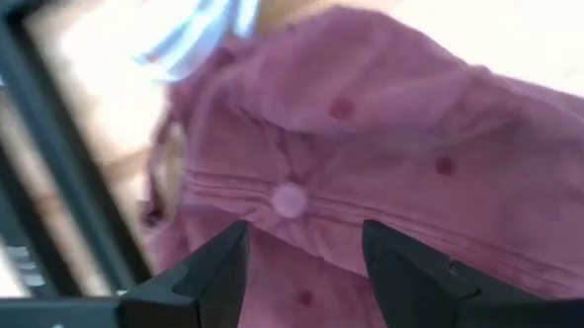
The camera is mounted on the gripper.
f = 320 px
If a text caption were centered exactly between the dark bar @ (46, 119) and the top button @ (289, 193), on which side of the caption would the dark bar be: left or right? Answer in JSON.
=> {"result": "left"}
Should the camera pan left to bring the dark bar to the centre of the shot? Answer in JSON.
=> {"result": "yes"}
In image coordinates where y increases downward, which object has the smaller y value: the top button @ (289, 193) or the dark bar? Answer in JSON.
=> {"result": "the dark bar"}
